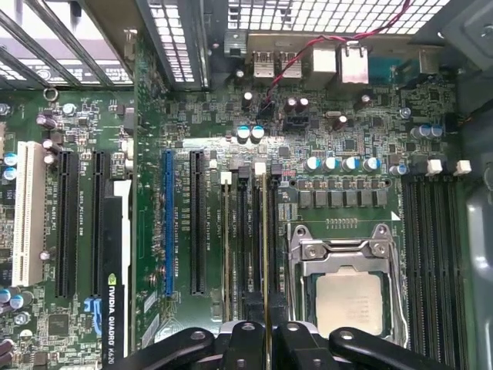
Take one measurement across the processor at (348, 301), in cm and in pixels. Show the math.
Actual size ≈ 4.3 cm
Endpoints: (316, 303), (382, 299)
Apparent size = √((382 − 316)² + (303 − 299)²) = 66 px
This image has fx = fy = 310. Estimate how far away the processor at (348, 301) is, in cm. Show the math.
Distance from the camera = focal length × actual size / apparent size = 310 × 4.3 / 66 = 20.2 cm
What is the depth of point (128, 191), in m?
0.13
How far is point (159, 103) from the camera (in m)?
0.17
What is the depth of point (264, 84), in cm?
20.2
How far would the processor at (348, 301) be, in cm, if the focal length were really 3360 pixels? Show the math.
Distance from the camera = focal length × actual size / apparent size = 3360 × 4.3 / 66 = 218.9 cm
